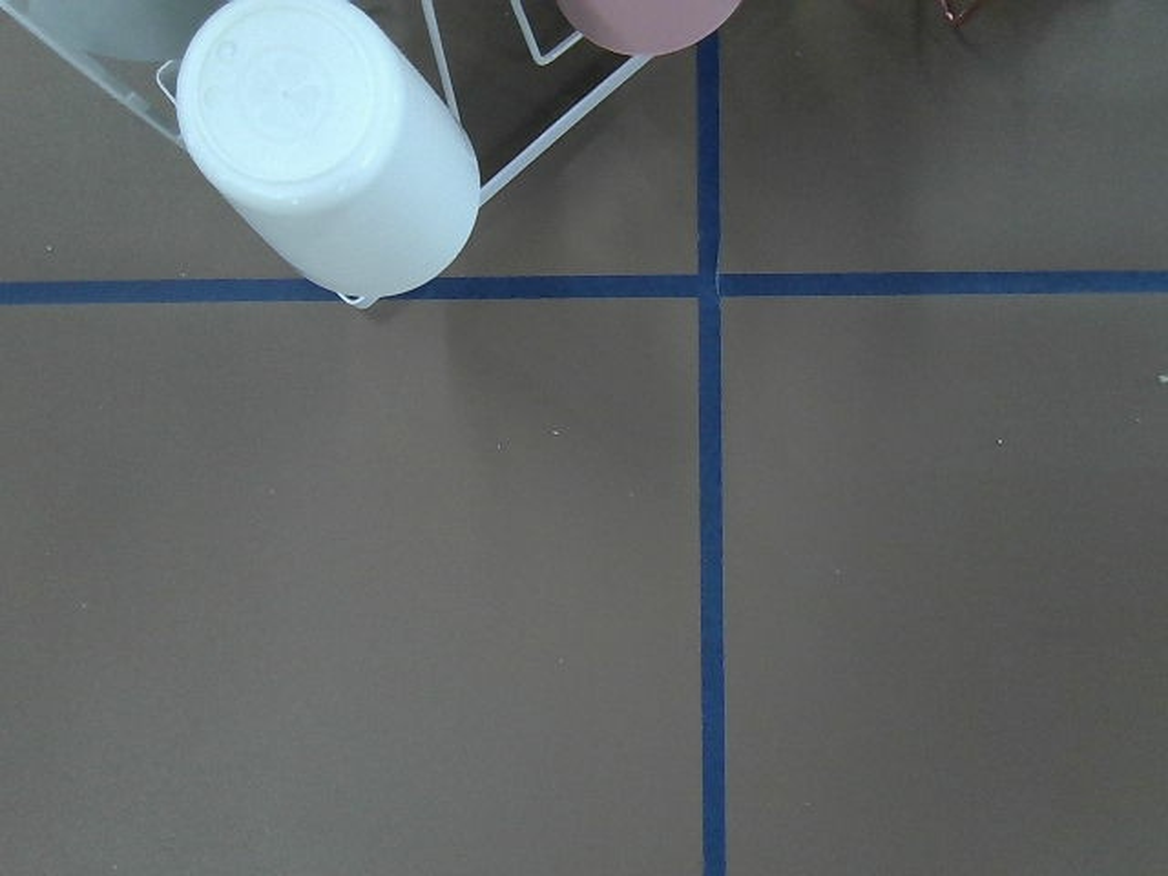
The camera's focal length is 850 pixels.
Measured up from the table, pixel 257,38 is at 160 mm.
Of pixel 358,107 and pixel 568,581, pixel 358,107 is higher.
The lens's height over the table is 369 mm.
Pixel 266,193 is 159 mm above the table.
